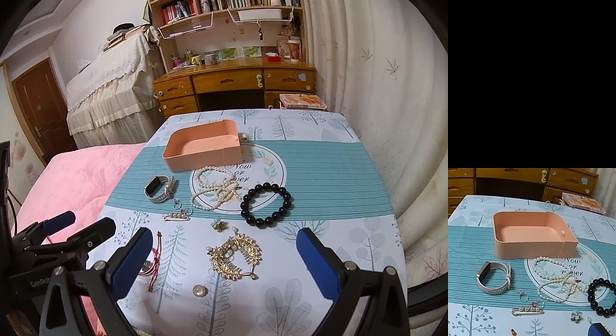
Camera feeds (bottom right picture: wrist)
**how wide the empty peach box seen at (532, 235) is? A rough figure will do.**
approx. 19 centimeters

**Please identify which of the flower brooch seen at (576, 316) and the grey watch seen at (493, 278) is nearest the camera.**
the flower brooch

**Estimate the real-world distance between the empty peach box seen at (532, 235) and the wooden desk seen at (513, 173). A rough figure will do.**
approx. 81 centimeters

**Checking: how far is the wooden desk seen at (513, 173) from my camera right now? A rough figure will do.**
approx. 97 centimeters

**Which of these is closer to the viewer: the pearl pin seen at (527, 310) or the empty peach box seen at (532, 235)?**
the pearl pin

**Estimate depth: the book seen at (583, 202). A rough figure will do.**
approx. 87 centimeters

